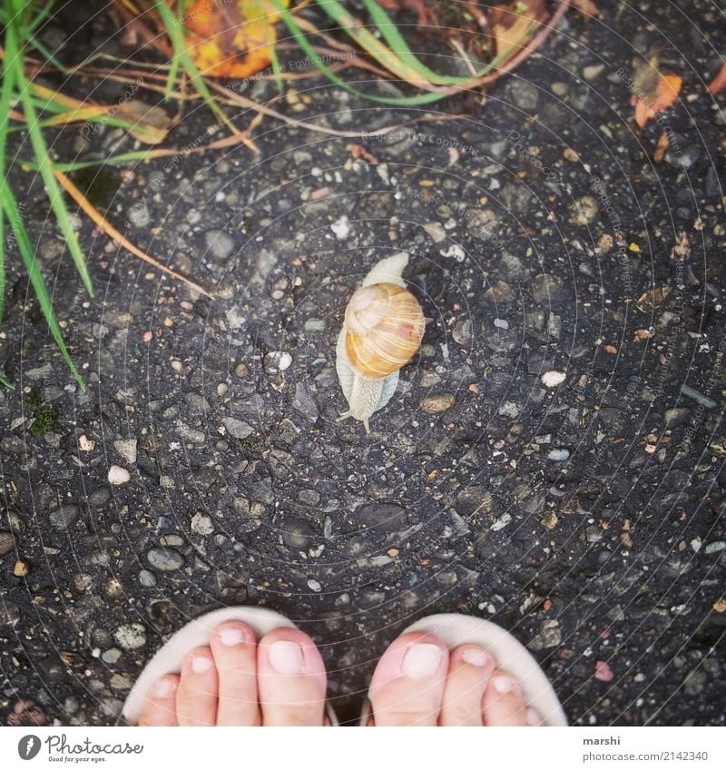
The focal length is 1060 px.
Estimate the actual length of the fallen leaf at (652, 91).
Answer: 3.6 cm.
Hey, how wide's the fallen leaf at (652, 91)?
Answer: Just about 2.3 cm.
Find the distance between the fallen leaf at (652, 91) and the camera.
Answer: I'd say 53.3 cm.
